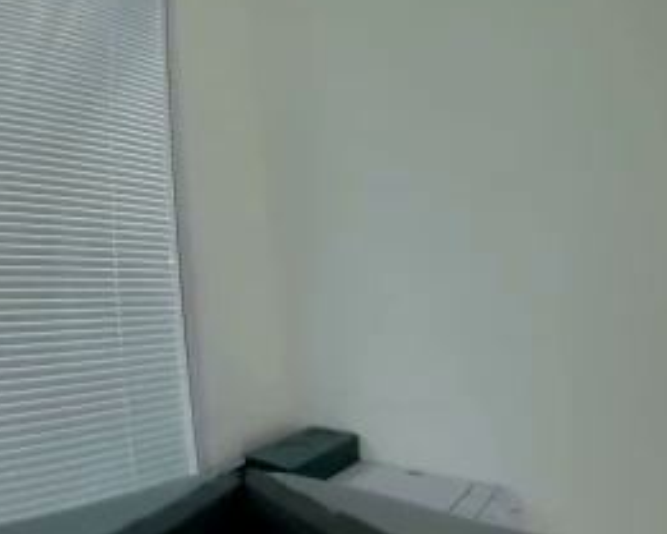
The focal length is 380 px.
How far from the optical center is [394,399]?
81.9cm

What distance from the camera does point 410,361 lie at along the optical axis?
2.627ft

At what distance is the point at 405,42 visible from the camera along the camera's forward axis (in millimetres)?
810

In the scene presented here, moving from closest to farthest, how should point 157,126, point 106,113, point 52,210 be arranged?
point 52,210 < point 106,113 < point 157,126

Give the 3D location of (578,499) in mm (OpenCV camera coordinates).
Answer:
(439, 383, 571)

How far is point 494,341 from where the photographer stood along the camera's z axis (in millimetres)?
697

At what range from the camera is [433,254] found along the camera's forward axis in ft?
2.550

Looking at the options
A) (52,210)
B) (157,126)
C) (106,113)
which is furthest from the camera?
(157,126)

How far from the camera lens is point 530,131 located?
66.0 cm

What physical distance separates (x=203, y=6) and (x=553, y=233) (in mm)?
1145

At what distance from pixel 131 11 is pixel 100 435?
1119 mm

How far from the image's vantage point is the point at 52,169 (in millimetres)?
678

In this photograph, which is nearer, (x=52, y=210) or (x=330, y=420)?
(x=52, y=210)

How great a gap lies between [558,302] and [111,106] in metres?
1.030

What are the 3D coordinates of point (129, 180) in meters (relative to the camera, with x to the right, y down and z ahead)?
(-0.472, -0.213, 0.813)

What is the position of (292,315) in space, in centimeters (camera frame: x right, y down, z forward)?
(-10.6, 12.8, 101.3)

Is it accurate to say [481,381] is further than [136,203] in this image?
No

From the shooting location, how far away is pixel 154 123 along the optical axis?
0.888 meters

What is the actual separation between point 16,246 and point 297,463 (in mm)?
722

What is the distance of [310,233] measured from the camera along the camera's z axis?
0.977m

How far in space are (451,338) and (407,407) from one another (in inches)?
7.00

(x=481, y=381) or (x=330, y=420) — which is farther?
(x=330, y=420)

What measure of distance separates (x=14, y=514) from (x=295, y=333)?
77.1 cm
